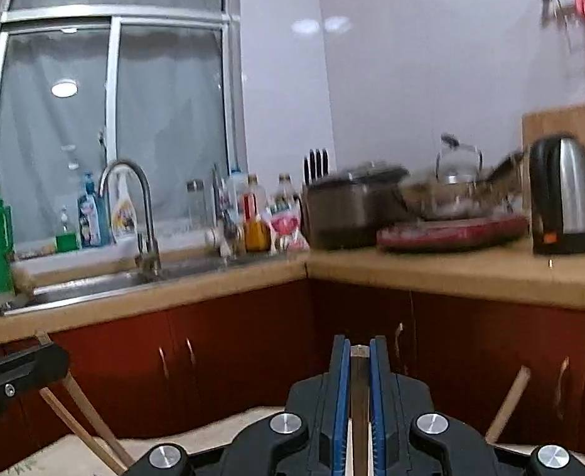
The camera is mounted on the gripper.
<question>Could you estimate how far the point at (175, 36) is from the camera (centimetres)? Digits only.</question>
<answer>157.8</answer>
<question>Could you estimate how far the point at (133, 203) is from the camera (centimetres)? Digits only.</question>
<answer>136.9</answer>
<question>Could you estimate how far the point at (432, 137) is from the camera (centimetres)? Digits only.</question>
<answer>126.6</answer>
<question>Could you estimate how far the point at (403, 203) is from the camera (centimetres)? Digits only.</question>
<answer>95.2</answer>
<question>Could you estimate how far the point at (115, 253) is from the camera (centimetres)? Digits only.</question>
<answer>128.4</answer>
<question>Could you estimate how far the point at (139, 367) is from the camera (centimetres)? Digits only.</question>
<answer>78.0</answer>
